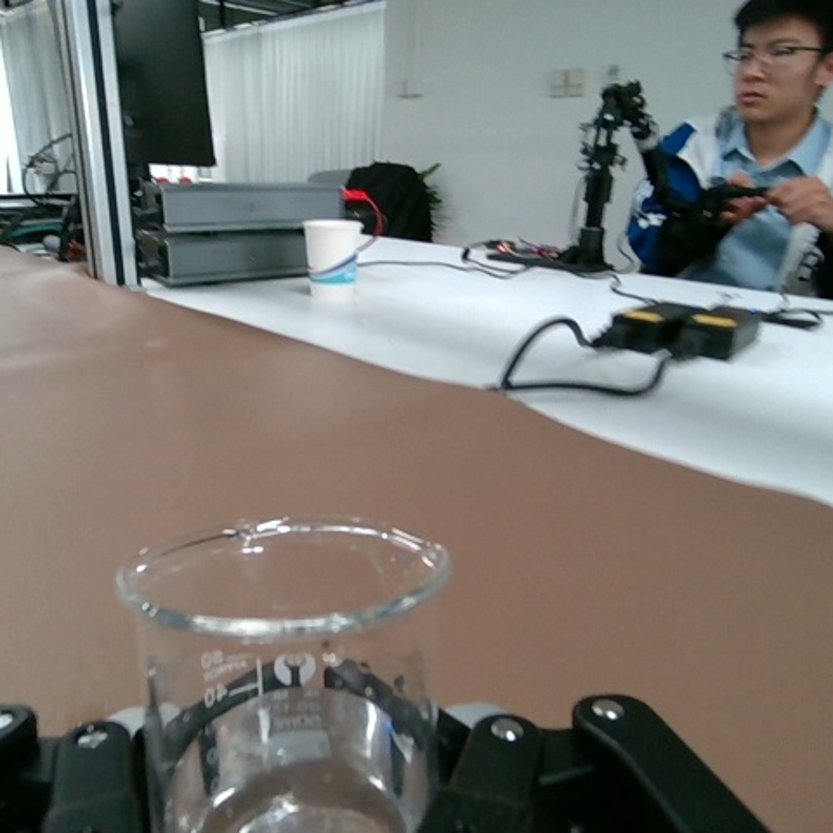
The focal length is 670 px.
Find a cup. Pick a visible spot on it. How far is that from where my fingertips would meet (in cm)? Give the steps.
Where the fingertips would meet: pixel (318, 663), depth ≈ 16.4 cm
Cup: pixel (330, 238), depth ≈ 75.8 cm
Forward = object depth - fingertip depth = 75.8 - 16.4 = 59.4 cm
Right of the fingertips ≈ -2.6 cm
Down from the fingertips ≈ -26.4 cm
Distance = √(forward² + right² + down²) = √(59.4² + (-2.6)² + (-26.4)²) = 65.1 cm
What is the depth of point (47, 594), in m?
0.239
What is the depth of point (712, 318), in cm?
59.5
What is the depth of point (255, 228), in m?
0.870
